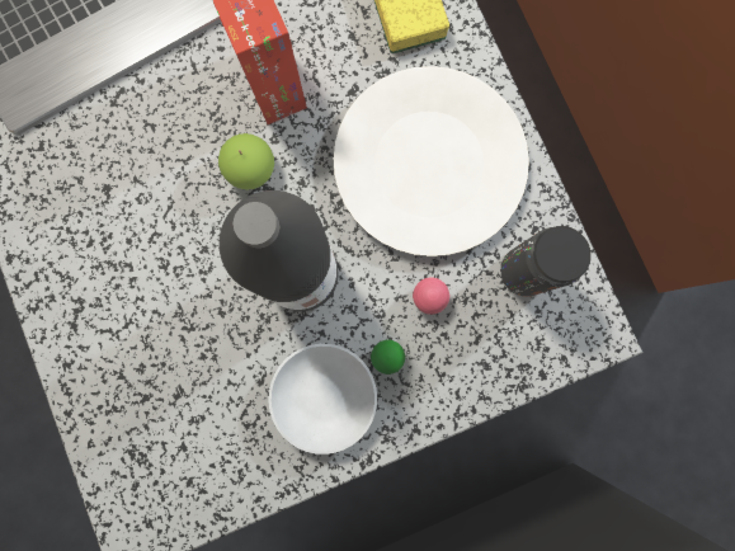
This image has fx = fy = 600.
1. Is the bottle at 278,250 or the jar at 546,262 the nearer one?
The bottle.
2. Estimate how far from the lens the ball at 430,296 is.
Approx. 26.8 in.
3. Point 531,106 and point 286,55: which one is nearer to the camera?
Point 286,55.
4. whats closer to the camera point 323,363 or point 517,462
Point 323,363.
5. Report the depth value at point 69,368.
Approx. 28.1 in.
